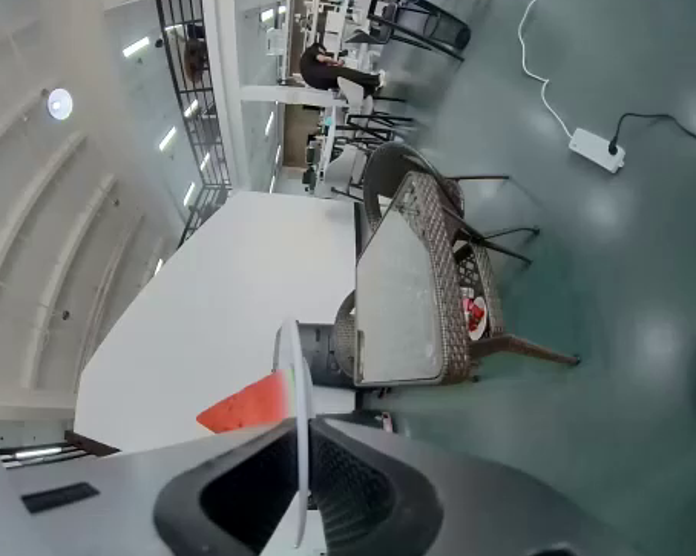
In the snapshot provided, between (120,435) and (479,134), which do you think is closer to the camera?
(479,134)

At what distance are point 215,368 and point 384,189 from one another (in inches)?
91.24

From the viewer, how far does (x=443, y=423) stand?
3.806 ft

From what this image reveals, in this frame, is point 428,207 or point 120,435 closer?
point 428,207

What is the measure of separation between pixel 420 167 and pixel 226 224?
2.91m

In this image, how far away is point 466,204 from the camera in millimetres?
1336

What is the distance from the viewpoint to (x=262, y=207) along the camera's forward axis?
130.99 inches

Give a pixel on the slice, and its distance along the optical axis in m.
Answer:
(246, 405), 0.113 m

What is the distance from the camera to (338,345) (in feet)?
4.52

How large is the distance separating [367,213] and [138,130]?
575.4cm

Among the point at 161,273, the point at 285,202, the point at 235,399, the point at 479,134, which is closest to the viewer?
the point at 235,399

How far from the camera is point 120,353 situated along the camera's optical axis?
179.2 cm

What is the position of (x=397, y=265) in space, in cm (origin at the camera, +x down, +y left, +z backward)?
(-4.0, -15.9, -74.5)

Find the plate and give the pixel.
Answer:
(295, 408)

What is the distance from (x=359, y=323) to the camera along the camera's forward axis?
1.02 metres

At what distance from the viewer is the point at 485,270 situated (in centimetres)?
76.8

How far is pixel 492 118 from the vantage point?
1077mm

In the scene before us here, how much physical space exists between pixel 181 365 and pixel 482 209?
9.643 ft

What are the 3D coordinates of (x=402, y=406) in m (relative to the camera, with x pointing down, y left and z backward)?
(0.991, -0.453, -1.657)
